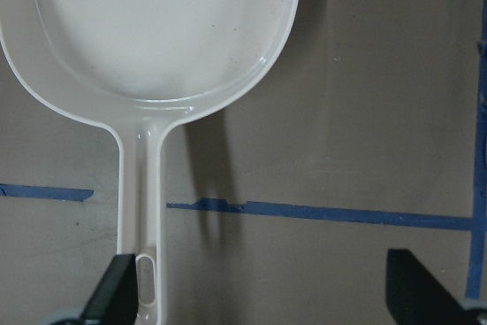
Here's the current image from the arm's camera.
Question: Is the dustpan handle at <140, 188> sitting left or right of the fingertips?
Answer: I'm going with left.

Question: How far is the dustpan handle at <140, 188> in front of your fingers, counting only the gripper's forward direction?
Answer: The dustpan handle at <140, 188>: 4.0 inches.

